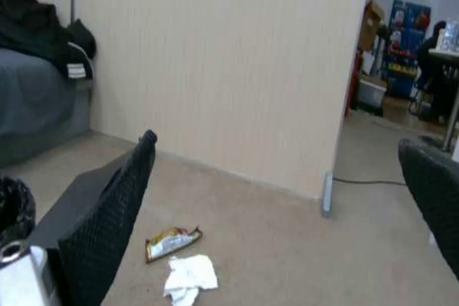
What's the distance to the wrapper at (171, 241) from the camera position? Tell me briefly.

About 844 mm.

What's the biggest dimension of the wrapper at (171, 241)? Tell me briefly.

It's about 182 mm long.

